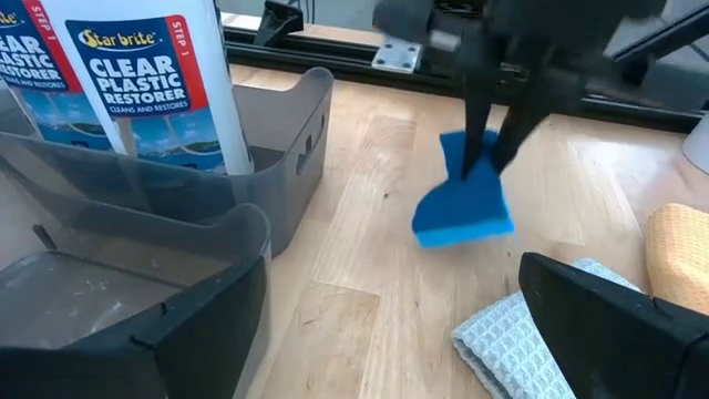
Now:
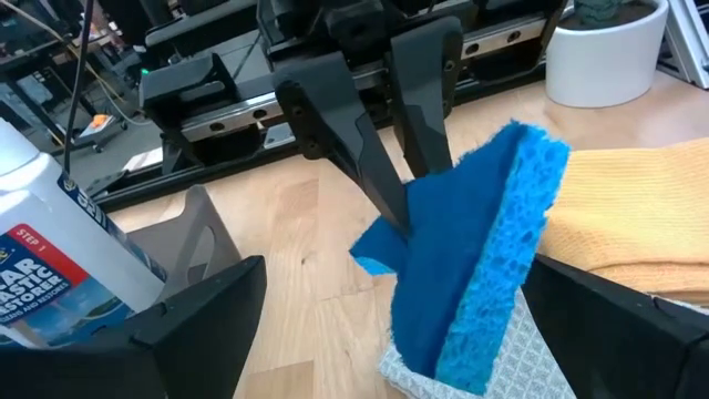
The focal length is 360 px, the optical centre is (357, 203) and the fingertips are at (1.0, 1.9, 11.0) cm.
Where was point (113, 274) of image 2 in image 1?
[221, 118]
